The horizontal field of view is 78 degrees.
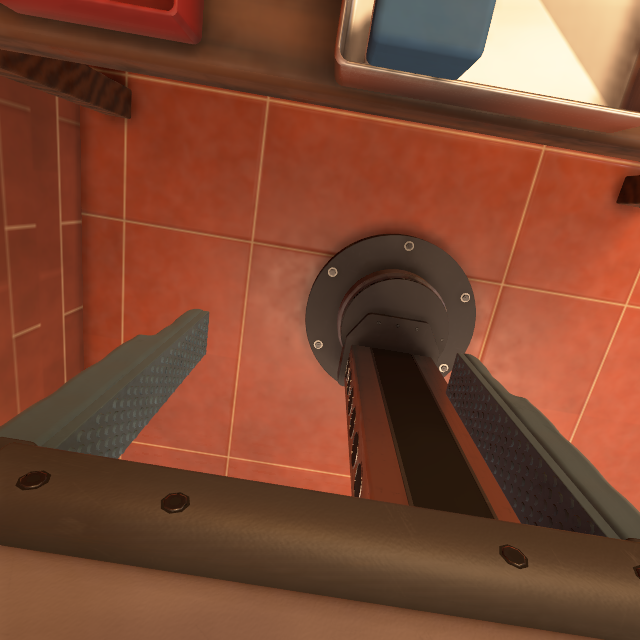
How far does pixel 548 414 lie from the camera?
123.6cm

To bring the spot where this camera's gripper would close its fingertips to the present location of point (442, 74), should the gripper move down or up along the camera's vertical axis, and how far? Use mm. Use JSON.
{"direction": "up", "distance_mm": 164}

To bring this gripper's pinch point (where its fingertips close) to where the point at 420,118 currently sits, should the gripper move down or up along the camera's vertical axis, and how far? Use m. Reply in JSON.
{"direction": "up", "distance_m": 0.187}

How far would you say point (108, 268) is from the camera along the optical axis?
114.4 cm

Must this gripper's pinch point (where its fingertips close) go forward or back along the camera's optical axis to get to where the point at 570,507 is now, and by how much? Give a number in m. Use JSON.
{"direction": "back", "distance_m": 0.103}

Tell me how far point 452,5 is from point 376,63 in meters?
0.05

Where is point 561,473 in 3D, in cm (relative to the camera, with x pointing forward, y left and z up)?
(11.4, -7.0, -4.4)

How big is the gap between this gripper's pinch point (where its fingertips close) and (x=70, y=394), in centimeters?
12.2

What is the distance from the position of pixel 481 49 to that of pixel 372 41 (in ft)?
0.19

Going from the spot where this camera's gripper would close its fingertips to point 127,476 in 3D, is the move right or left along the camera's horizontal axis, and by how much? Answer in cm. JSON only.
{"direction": "left", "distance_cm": 4.0}

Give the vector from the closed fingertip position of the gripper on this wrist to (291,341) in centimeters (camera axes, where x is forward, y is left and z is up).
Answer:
(98.4, 9.1, -4.8)

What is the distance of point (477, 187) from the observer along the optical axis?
1048mm

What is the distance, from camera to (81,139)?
1.04 meters

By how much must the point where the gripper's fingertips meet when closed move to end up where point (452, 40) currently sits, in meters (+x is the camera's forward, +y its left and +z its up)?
(-0.005, -0.063, 0.161)

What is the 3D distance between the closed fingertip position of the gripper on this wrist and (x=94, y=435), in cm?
12.1

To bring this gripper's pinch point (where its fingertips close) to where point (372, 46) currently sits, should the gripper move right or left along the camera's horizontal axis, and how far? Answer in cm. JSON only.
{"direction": "right", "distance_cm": 2.3}

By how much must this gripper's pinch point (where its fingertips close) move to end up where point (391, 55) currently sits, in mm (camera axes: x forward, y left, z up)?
(13, -35, 165)

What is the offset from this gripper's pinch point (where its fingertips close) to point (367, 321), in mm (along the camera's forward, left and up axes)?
(796, -115, 14)

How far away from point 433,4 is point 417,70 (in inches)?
1.56

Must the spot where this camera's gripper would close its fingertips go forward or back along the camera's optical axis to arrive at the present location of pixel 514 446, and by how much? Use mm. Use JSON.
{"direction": "back", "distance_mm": 70}
